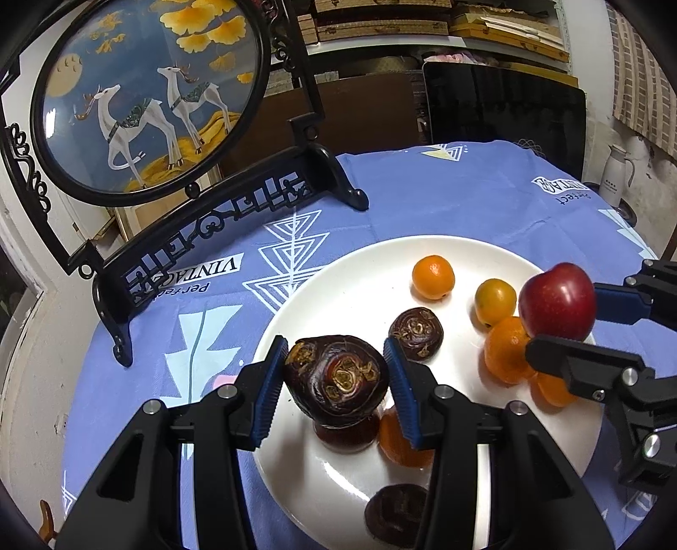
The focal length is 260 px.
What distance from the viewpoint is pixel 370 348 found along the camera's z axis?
0.11 meters

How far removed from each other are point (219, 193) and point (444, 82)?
251.7 cm

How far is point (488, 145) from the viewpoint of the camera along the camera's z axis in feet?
1.44

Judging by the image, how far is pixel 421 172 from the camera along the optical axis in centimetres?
39.0

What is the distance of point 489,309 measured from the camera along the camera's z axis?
164mm

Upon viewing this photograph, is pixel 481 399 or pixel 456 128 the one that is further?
pixel 456 128

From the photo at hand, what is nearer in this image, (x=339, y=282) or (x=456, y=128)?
(x=339, y=282)

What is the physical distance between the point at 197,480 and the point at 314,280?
18.2 centimetres

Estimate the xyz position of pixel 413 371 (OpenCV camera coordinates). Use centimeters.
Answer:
(2.9, 3.4, 8.9)

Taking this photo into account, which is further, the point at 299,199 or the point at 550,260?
the point at 299,199

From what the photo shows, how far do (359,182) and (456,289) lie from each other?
10.20 inches

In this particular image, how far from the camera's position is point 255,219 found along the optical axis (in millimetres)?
352

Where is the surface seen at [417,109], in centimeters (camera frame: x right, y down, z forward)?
(33.5, -68.1, 85.1)

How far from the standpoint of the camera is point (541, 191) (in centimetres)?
28.2

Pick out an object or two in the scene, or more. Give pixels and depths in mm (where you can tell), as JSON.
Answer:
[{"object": "dark brown fruit", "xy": [338, 380], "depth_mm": 97}, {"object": "white jug", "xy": [617, 174]}, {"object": "dark tablet", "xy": [502, 105]}, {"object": "apple", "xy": [558, 301], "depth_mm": 71}, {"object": "black-framed round deer screen", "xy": [143, 96]}, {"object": "white plate", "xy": [338, 280], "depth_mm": 223}]

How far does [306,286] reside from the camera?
0.21 meters

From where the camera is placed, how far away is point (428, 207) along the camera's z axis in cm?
31.8

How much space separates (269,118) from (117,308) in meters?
0.91
